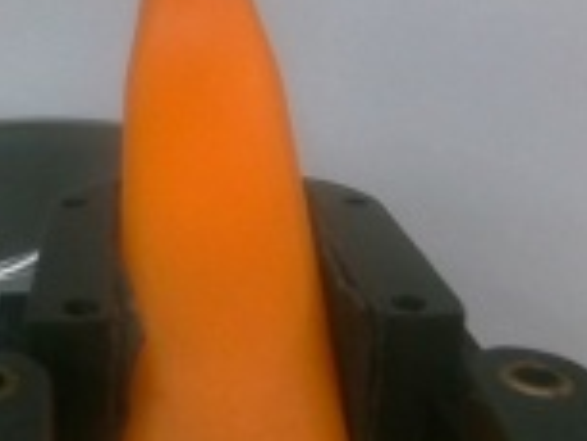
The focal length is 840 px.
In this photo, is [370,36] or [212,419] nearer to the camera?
[212,419]

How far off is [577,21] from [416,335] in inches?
7.42

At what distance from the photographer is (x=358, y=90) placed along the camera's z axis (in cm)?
22.5

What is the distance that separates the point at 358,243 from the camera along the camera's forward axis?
3.66 inches

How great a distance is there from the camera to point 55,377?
7.4 centimetres

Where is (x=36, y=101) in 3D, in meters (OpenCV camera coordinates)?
(-0.070, -0.033, 0.220)

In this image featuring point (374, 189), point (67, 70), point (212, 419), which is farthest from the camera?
point (67, 70)

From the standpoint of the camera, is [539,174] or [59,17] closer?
[539,174]

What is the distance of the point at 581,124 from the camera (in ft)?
0.717

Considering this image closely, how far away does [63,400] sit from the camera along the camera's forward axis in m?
0.074

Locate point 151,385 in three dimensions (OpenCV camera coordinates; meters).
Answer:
(-0.014, 0.016, 0.080)

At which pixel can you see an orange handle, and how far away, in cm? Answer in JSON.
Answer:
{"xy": [212, 243], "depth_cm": 9.0}

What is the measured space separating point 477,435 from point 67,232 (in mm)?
48

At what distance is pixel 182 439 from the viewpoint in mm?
76

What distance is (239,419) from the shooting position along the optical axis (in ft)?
0.255

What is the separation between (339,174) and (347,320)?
12.4 cm

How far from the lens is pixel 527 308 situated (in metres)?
0.184

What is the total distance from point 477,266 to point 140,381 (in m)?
0.122
